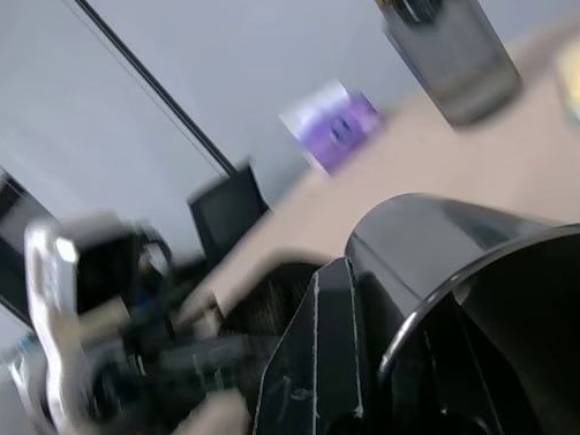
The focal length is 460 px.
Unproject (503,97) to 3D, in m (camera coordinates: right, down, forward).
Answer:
(0.200, -0.112, 0.416)

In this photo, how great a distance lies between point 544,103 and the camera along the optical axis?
36.9 cm

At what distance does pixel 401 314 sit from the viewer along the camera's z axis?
6.1 cm

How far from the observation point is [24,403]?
25.3cm

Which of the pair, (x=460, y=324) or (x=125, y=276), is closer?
(x=460, y=324)

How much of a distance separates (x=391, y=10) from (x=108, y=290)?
35.3 cm

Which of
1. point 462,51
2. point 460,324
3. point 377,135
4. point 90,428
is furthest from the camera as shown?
point 377,135

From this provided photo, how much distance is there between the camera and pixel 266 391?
0.060 meters

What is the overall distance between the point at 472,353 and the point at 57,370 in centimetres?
21.7

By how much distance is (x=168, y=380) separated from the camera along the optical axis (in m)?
0.211

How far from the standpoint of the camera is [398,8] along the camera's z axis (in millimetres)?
414

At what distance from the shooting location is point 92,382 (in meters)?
0.218

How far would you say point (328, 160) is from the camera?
69.3 cm

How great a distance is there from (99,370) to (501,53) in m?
0.399

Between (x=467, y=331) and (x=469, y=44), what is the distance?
40.4cm

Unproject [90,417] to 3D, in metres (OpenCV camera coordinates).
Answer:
(-0.092, 0.093, 0.213)

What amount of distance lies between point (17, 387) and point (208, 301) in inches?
4.40

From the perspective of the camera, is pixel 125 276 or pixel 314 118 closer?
pixel 125 276

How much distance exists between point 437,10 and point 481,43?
0.049m

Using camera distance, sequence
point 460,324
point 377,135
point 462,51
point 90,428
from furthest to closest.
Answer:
1. point 377,135
2. point 462,51
3. point 90,428
4. point 460,324

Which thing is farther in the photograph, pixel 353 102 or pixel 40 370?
pixel 353 102

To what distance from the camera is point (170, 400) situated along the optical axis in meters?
0.214

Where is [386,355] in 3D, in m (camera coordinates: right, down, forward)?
(0.013, 0.019, 0.060)
